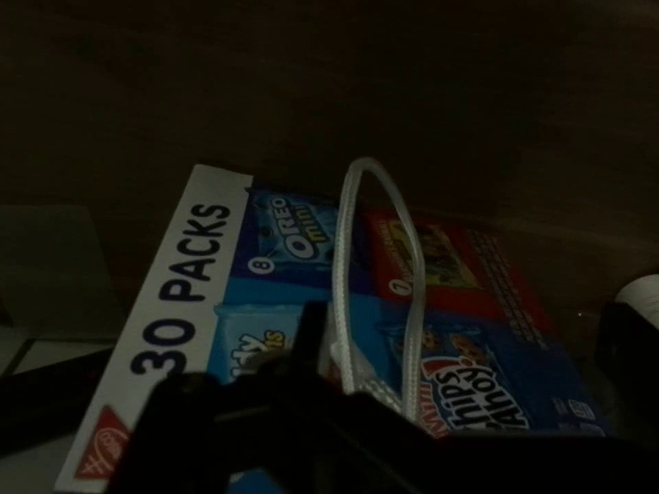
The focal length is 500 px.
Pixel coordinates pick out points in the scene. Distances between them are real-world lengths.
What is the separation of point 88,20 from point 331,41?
146mm

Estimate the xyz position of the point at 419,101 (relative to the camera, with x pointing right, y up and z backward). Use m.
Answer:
(0.061, 0.097, -0.333)

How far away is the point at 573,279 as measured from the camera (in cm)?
41.3

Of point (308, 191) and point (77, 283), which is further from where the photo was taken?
point (77, 283)

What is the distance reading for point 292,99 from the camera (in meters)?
0.337

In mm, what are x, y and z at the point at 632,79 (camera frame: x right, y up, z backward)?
(199, 110, -316)

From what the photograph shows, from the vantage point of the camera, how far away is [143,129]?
354mm

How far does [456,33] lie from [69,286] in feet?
1.176

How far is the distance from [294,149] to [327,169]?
2.7 cm

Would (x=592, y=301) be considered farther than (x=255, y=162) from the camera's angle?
Yes

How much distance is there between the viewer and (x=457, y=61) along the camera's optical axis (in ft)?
1.040

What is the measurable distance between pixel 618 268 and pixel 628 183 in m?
0.082

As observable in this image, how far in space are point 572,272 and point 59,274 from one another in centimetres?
42.3

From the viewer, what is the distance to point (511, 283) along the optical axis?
32.6cm

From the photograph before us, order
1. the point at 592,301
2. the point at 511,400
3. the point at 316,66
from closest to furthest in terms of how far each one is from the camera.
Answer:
the point at 511,400 < the point at 316,66 < the point at 592,301

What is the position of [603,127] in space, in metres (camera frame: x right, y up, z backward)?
(0.190, 0.083, -0.336)

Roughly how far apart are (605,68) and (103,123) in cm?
33.3

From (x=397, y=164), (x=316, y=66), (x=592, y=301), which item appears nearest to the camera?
(x=316, y=66)

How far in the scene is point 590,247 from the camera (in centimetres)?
39.4

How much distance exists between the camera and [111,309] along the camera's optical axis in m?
0.447

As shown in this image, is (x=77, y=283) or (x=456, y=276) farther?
(x=77, y=283)

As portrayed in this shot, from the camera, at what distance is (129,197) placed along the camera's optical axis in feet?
1.263

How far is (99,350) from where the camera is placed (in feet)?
1.508
